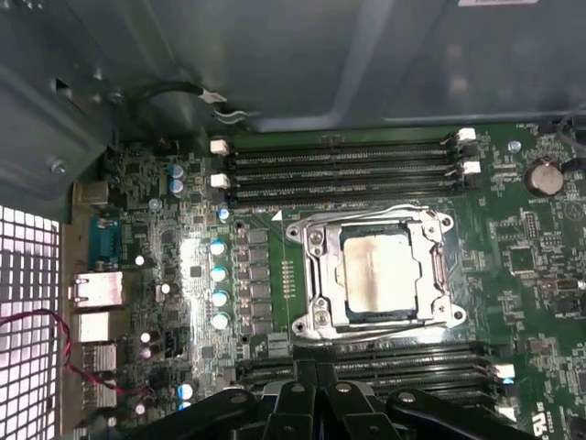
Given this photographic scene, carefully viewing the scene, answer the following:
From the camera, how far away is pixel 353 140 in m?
0.234

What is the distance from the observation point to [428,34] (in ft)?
0.489

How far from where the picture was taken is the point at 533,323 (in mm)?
220

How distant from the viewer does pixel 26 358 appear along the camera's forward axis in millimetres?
151

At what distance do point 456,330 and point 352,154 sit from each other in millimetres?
125

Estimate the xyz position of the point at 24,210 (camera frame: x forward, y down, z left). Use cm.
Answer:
(15.4, -0.6, 11.5)

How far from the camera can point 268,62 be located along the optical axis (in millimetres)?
168

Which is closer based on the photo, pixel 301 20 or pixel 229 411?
pixel 229 411

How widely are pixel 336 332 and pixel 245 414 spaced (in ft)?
0.394

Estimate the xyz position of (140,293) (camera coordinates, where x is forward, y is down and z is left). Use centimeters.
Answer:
(21.3, 4.0, 8.9)

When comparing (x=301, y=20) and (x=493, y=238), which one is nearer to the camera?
(x=301, y=20)

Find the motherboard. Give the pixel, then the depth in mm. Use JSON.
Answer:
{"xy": [514, 267], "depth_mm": 225}

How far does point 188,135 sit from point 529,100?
20.9cm

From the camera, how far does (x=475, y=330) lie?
0.218m

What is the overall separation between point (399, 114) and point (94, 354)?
8.76 inches

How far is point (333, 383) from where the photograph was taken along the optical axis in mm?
117

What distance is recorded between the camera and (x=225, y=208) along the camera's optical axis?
8.55 inches

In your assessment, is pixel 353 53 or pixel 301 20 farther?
pixel 353 53
